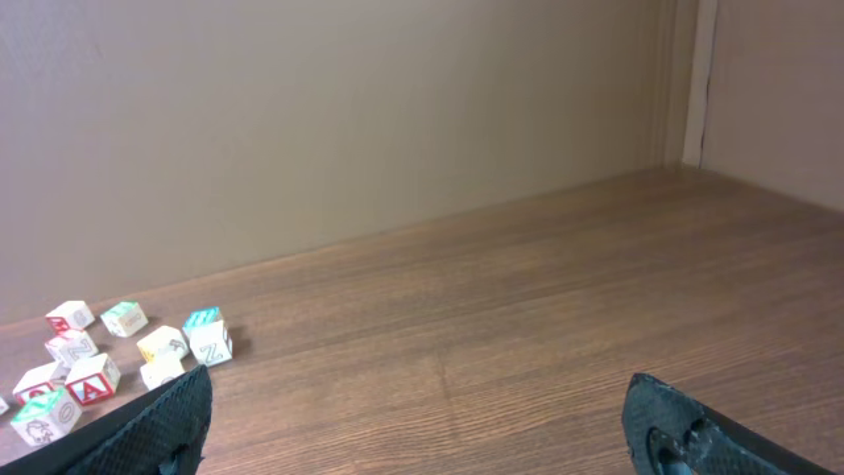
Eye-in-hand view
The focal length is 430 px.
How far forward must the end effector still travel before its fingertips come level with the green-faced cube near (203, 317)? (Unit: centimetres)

Close to 29.7 cm.

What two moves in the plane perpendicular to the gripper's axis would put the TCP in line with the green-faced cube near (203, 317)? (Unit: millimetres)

The gripper should go 226 mm left and 191 mm down.

